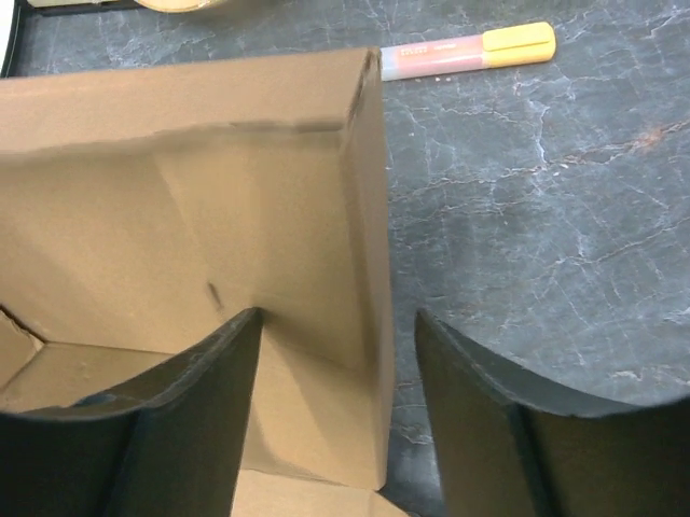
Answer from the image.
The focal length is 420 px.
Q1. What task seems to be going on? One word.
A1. Packing

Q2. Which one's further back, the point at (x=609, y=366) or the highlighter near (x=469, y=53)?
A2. The highlighter near (x=469, y=53) is farther.

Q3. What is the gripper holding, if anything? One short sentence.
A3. The gripper doesn't appear to be holding anything, though its open jaws are on either side of the cardboard wall.

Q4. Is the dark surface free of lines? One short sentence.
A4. No, it is covered in pale, vein-like lines.

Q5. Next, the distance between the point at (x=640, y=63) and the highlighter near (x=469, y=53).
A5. Estimated: 106 mm.

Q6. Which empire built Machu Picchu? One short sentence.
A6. Machu Picchu was built by the Inca Empire.

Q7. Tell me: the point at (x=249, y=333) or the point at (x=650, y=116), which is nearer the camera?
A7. The point at (x=249, y=333), it seems.

